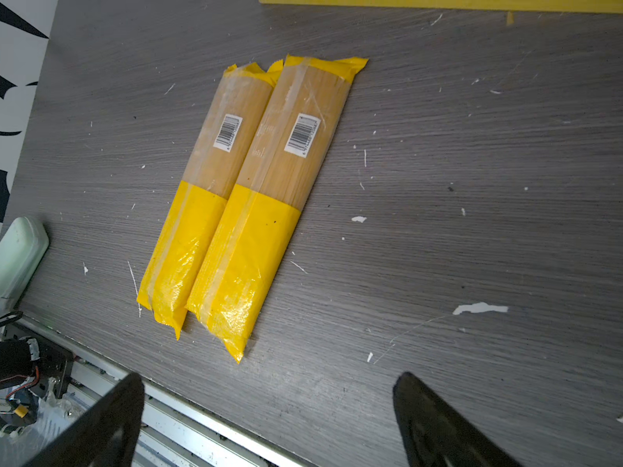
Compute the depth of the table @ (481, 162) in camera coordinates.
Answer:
23.9 centimeters.
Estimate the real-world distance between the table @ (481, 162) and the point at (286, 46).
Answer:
24.4 centimeters.
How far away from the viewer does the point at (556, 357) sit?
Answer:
20.6 centimeters.
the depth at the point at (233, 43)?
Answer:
34.3 centimeters.
